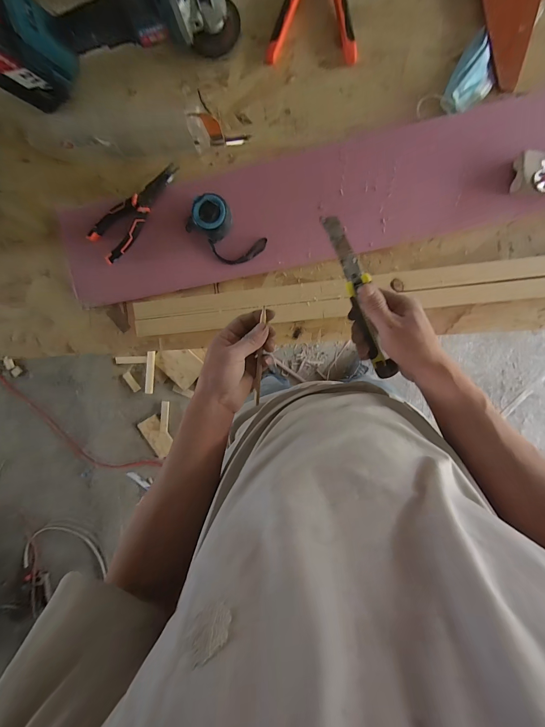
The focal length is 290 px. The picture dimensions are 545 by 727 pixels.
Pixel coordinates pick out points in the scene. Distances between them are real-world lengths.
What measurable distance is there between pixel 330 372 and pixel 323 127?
0.943 meters

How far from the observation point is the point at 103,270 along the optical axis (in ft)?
1.649

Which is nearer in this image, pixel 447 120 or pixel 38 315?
pixel 447 120

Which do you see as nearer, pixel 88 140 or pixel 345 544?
pixel 345 544

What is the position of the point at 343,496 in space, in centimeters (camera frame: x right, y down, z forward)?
(5.3, 9.9, 21.6)

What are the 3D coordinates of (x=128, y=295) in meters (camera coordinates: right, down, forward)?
(-0.252, -0.119, 0.512)

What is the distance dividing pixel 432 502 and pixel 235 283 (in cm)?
41.8

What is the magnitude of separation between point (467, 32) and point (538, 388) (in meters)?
1.310

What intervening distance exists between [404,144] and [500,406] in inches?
48.53

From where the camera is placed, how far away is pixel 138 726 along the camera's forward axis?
0.132 metres

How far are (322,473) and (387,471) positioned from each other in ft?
0.176

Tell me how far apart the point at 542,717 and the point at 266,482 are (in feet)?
0.570

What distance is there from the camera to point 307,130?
0.474 metres

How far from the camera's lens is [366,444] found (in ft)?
0.835

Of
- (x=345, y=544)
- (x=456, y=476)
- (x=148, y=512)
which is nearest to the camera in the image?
(x=345, y=544)

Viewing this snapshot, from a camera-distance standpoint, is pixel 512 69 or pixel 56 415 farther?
pixel 56 415

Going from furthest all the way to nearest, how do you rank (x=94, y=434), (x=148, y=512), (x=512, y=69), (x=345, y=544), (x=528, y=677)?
(x=94, y=434), (x=512, y=69), (x=148, y=512), (x=345, y=544), (x=528, y=677)

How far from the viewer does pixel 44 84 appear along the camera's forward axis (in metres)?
0.449

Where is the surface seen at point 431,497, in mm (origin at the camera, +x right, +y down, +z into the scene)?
(113, 95, 207)

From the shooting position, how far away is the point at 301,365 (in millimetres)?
1312

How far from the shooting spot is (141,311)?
51.0 cm

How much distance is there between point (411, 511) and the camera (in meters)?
0.203

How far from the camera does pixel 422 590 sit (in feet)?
0.507
